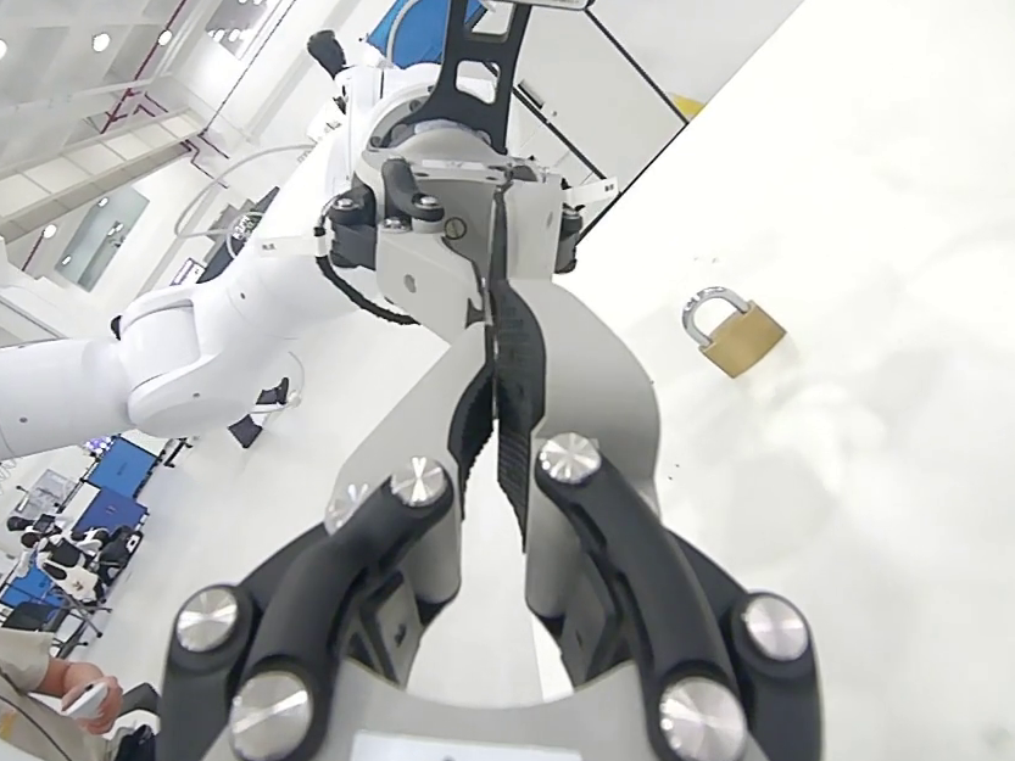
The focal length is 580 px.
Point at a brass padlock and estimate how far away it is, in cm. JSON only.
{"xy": [734, 329], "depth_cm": 35.9}
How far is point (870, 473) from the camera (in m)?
0.27
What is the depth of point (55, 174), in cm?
518.6
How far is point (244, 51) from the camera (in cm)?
592.7
